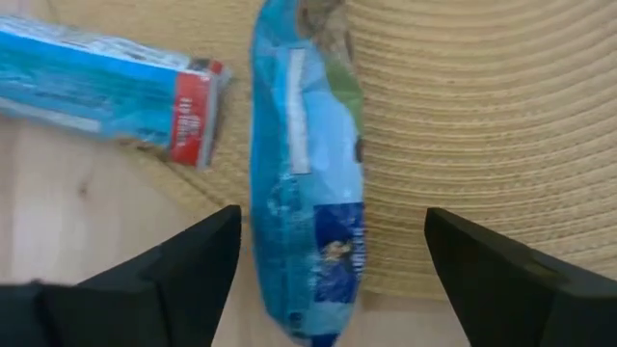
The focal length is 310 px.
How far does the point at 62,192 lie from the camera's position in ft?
0.422

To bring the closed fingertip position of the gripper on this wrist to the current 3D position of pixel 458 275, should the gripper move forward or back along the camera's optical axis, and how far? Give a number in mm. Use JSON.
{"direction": "back", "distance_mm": 19}

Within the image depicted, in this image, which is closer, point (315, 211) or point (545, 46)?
point (315, 211)

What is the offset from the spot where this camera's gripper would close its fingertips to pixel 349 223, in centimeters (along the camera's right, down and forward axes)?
(0.2, -0.3, -1.7)

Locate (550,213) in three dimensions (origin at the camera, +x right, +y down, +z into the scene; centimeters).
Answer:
(8.9, 1.5, 11.3)

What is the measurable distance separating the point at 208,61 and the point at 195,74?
12 millimetres

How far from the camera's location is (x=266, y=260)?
99 mm

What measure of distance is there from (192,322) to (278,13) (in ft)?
0.305

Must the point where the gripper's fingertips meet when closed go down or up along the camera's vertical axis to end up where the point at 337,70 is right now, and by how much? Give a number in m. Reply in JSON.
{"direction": "up", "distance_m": 0.050}

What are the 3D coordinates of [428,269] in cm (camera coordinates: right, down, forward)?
(4.4, 3.6, 11.4)

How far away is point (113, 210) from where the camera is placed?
126mm

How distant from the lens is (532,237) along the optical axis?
11.2 centimetres

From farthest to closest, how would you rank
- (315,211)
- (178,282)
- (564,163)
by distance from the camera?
(564,163) > (315,211) > (178,282)

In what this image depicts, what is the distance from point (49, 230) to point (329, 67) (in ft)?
0.427

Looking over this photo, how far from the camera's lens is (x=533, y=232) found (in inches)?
4.43

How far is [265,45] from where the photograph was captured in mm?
102

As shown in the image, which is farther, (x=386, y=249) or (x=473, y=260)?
(x=386, y=249)

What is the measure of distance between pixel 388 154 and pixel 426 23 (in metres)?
0.055

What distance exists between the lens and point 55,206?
0.421ft

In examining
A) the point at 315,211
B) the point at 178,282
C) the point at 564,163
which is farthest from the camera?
the point at 564,163

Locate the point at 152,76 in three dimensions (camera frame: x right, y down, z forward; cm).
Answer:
(-5.4, -3.3, 10.9)

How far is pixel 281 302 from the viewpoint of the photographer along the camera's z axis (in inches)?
3.76

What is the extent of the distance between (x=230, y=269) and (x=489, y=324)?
71 millimetres

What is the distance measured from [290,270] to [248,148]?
5.2cm

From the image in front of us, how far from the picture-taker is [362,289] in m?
0.116

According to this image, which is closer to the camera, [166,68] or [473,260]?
[473,260]

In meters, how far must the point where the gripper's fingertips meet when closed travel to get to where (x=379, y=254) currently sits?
0.021
